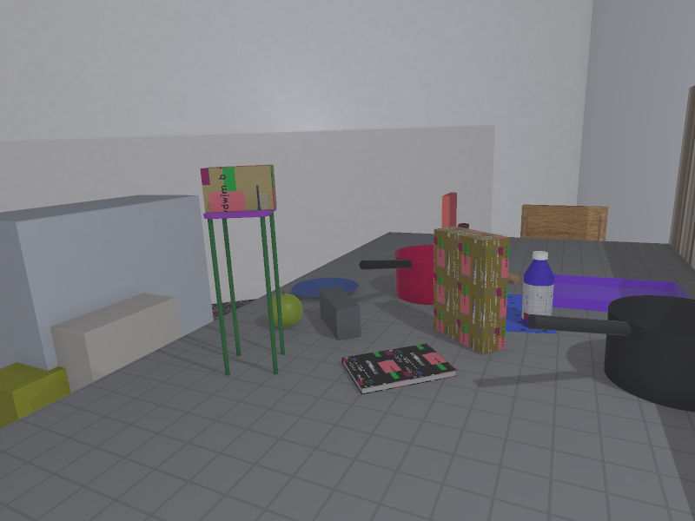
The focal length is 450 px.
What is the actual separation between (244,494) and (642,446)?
0.513 metres

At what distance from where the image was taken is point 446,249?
91.7 centimetres

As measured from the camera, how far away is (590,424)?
64.2 centimetres

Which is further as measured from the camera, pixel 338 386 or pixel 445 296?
pixel 445 296

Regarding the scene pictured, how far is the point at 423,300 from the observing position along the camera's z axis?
3.778ft

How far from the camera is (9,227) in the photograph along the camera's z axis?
144.9cm

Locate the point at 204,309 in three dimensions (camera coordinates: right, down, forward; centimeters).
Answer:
(-70.5, 24.2, 222.3)

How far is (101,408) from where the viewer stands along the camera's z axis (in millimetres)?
736

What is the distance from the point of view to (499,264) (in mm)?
836

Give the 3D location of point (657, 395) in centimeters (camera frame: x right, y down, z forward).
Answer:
(46.8, 20.4, 68.1)

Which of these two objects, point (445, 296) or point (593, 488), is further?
point (445, 296)

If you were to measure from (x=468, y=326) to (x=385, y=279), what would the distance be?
0.528 meters

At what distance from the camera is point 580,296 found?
1160 mm

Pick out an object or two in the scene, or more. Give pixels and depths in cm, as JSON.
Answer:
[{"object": "box", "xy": [238, 188], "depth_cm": 76.4}, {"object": "book", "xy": [397, 368], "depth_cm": 80.2}, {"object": "plate", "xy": [314, 286], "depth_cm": 133.8}, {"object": "block", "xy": [340, 313], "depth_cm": 94.7}]

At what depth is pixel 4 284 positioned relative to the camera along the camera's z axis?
5.061 ft

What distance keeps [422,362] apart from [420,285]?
0.349m

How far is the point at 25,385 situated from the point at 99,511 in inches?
47.62

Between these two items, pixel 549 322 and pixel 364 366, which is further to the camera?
pixel 364 366
